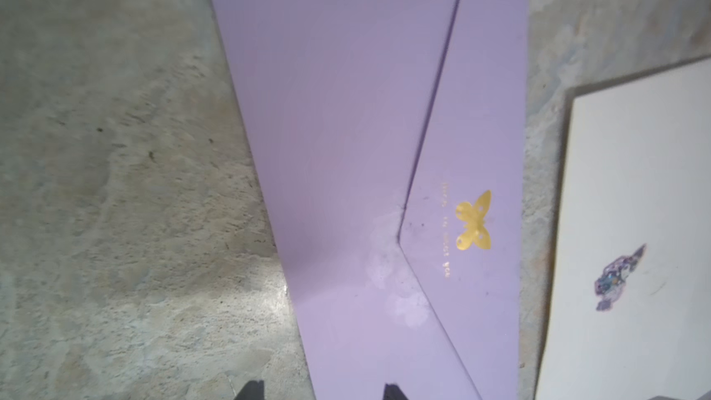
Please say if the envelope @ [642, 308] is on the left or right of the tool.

right

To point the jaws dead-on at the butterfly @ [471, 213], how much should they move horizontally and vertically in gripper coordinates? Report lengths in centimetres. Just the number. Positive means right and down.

+7.0, -3.8

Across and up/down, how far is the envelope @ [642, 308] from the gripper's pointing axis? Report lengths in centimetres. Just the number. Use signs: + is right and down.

+20.1, +2.7

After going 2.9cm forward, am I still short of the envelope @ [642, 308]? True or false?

True

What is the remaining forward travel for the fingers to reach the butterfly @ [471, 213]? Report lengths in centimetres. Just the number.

5.7

